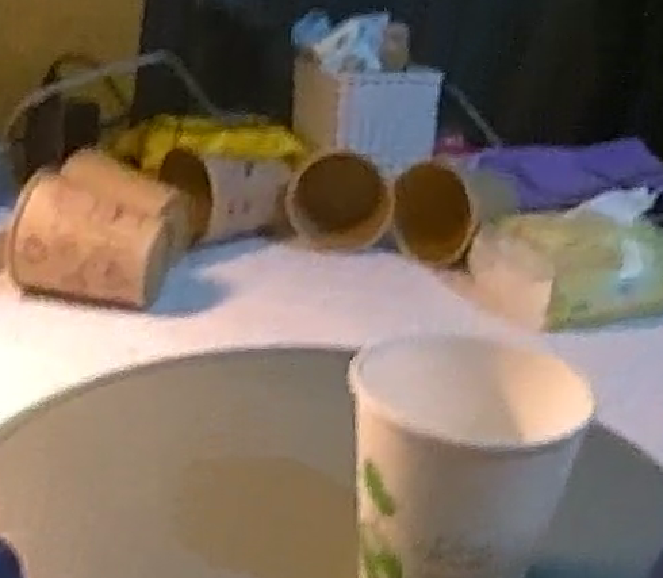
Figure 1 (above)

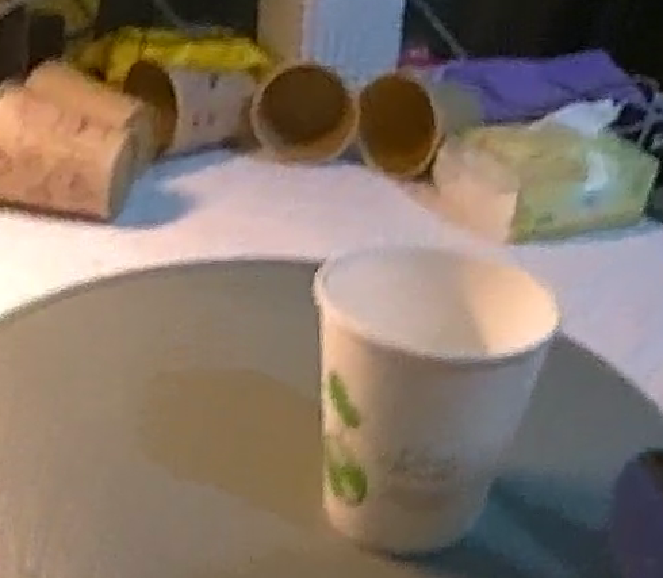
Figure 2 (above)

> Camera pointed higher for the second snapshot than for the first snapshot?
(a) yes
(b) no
b
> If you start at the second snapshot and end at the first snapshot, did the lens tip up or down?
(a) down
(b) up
b
